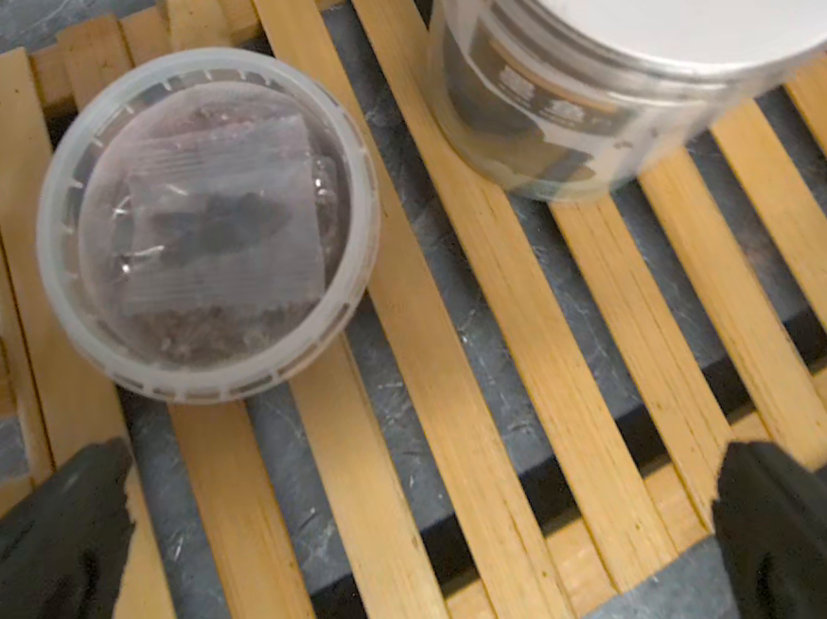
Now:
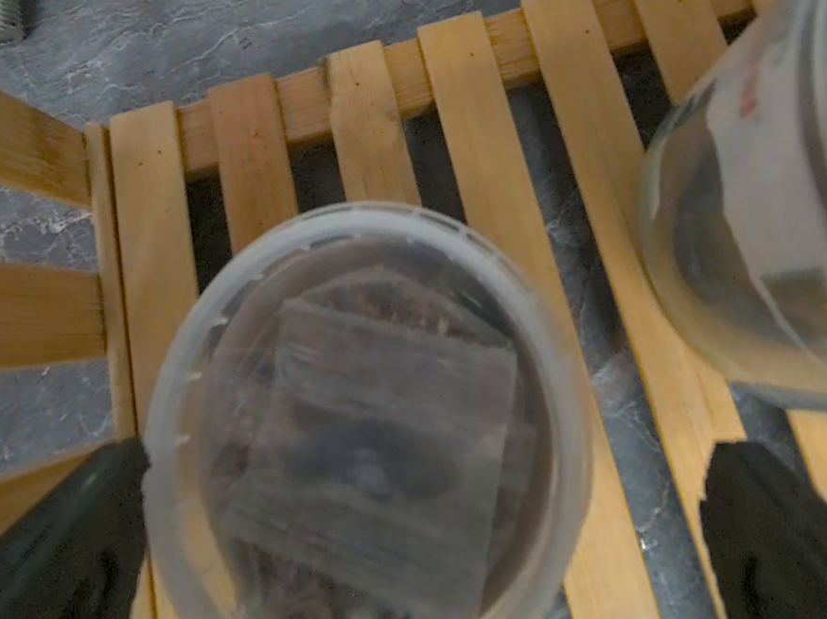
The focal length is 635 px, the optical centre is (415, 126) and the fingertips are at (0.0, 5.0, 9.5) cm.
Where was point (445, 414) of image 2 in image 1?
[268, 174]
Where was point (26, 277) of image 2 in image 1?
out of view
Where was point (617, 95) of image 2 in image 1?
out of view
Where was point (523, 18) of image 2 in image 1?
out of view
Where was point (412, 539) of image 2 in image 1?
[269, 261]
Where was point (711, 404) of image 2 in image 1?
[494, 209]
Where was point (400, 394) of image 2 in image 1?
[234, 169]
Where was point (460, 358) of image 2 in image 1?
[269, 136]
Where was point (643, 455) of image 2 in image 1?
[455, 270]
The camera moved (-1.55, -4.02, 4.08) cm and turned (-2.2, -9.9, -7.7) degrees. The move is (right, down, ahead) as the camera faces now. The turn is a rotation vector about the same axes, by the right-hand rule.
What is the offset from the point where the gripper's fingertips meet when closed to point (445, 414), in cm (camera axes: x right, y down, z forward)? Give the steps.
In image 1: (268, 174)
Lens distortion: small
Without the rotation = (268, 174) rotated by (2.2, 9.9, 7.7) degrees = (377, 136)
Disparity in y = 136 − 414 = -278 px
Pixels from centre = 136 − 126 = 10 px
Depth = (focal length × move down − pixels from centre × move ahead) ÷ disparity = (635 × (-4.02) − 10 × 4.08) ÷ (-278) = (-2552.7 − 40.8) ÷ (-278) = -2593.5 ÷ (-278) = 9.3 cm
Right of the camera ≈ 0.4 cm
Down from the camera ≈ 4.0 cm
Offset = (right, down, depth) − fingertips = (0.4, 4.0, 9.3) − (0.0, 5.0, 9.5) = (0.4, -1.0, -0.2) cm
Would closing now pinch that exact spot? maybe
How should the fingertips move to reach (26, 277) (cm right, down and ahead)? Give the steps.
In image 1: out of view, so can't triangulate
Depth by eye ≈ 14.2 cm
Right of the camera ≈ -8.7 cm
Down from the camera ≈ 3.2 cm
Offset = (right, down, depth) − fingertips = (-8.7, 3.2, 14.2) − (0.0, 5.0, 9.5) = (-8.7, -1.8, 4.7) cm
Would closing now pinch that exact spot? no
